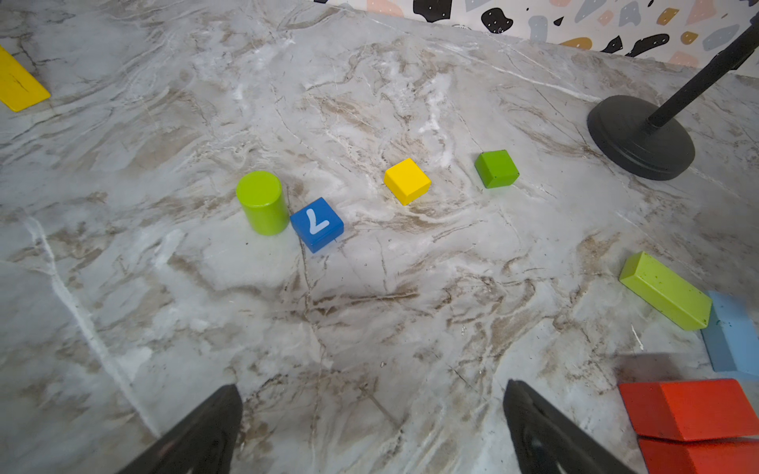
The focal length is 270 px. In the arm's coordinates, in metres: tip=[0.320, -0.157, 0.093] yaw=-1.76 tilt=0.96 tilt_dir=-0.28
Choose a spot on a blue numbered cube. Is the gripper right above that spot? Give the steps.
Blue numbered cube: at (316, 225)
Spot straight below the gripper: (354, 403)
Offset right in the image ≈ -0.033 m
Offset up in the image ≈ 0.111 m
Image right, in the arm's axes = (cos(yaw), sin(yaw)) = (cos(-1.76), sin(-1.76)) = (-0.188, -0.982)
Image up, in the arm's axes = (-sin(yaw), cos(yaw)) = (0.982, -0.188)
Move = offset right × image right + offset up × image up = -0.033 × (-0.188, -0.982) + 0.111 × (0.982, -0.188) = (0.115, 0.012) m
New position = tip + move = (0.320, -0.157) + (0.115, 0.012) = (0.435, -0.145) m
Distance to move = √(0.115² + 0.012²) = 0.116 m
Lined up (within 0.02 m)? 0.116 ≥ 0.02, so no
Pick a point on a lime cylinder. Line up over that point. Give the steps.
Lime cylinder: at (263, 200)
Spot straight below the gripper: (354, 403)
Offset right in the image ≈ -0.067 m
Offset up in the image ≈ 0.112 m
Image right, in the arm's axes = (cos(yaw), sin(yaw)) = (cos(-1.76), sin(-1.76)) = (-0.188, -0.982)
Image up, in the arm's axes = (-sin(yaw), cos(yaw)) = (0.982, -0.188)
Move = offset right × image right + offset up × image up = -0.067 × (-0.188, -0.982) + 0.112 × (0.982, -0.188) = (0.123, 0.045) m
New position = tip + move = (0.320, -0.157) + (0.123, 0.045) = (0.443, -0.112) m
Distance to move = √(0.123² + 0.045²) = 0.131 m
Lined up already (within 0.02 m)? 0.131 ≥ 0.02, so no
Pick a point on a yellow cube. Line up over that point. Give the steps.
Yellow cube: at (406, 180)
Spot straight below the gripper: (354, 403)
Offset right in the image ≈ 0.039 m
Offset up in the image ≈ 0.158 m
Image right, in the arm's axes = (cos(yaw), sin(yaw)) = (cos(-1.76), sin(-1.76)) = (-0.188, -0.982)
Image up, in the arm's axes = (-sin(yaw), cos(yaw)) = (0.982, -0.188)
Move = offset right × image right + offset up × image up = 0.039 × (-0.188, -0.982) + 0.158 × (0.982, -0.188) = (0.148, -0.068) m
New position = tip + move = (0.320, -0.157) + (0.148, -0.068) = (0.468, -0.225) m
Distance to move = √(0.148² + (-0.068)²) = 0.163 m
Lined up already (within 0.02 m)? 0.163 ≥ 0.02, so no
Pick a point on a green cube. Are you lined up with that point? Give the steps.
Green cube: at (497, 168)
Spot straight below the gripper: (354, 403)
Offset right in the image ≈ 0.127 m
Offset up in the image ≈ 0.181 m
Image right, in the arm's axes = (cos(yaw), sin(yaw)) = (cos(-1.76), sin(-1.76)) = (-0.188, -0.982)
Image up, in the arm's axes = (-sin(yaw), cos(yaw)) = (0.982, -0.188)
Move = offset right × image right + offset up × image up = 0.127 × (-0.188, -0.982) + 0.181 × (0.982, -0.188) = (0.154, -0.159) m
New position = tip + move = (0.320, -0.157) + (0.154, -0.159) = (0.474, -0.316) m
Distance to move = √(0.154² + (-0.159)²) = 0.221 m
Lined up (within 0.02 m)? 0.221 ≥ 0.02, so no
